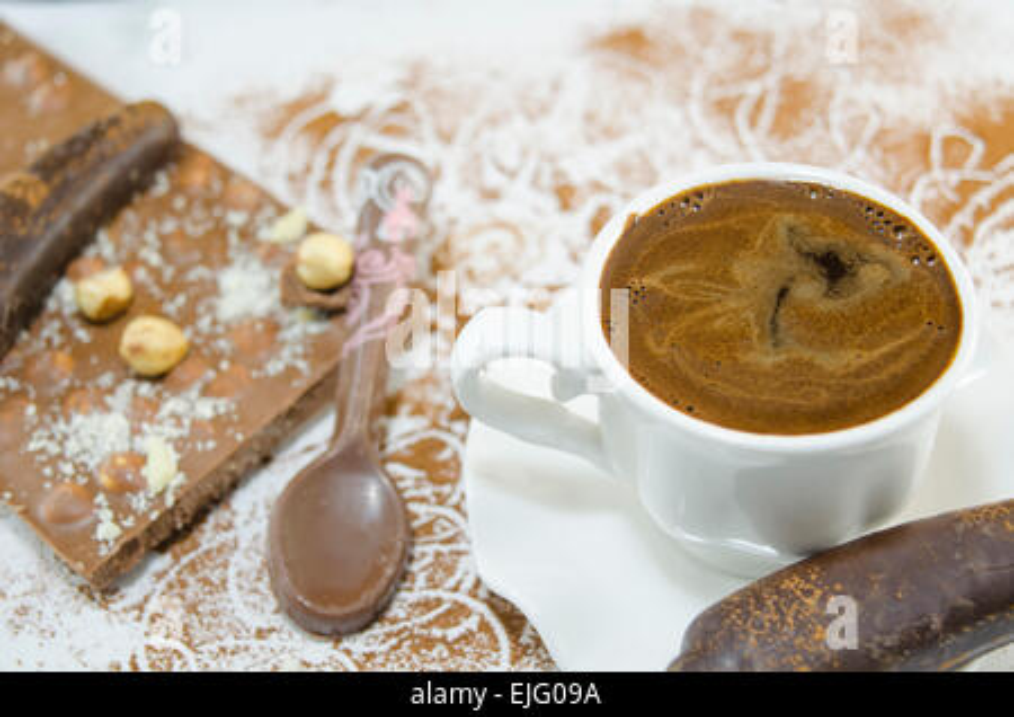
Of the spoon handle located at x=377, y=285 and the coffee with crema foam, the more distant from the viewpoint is the spoon handle.
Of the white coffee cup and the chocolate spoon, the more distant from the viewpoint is the chocolate spoon.
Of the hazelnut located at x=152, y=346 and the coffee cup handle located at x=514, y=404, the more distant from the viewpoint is the hazelnut.
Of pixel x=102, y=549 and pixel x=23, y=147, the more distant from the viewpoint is pixel x=23, y=147.
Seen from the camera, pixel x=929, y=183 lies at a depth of thirty-five centimetres.
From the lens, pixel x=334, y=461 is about thirty centimetres away.
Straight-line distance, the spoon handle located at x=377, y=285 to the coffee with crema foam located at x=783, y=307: nine centimetres.
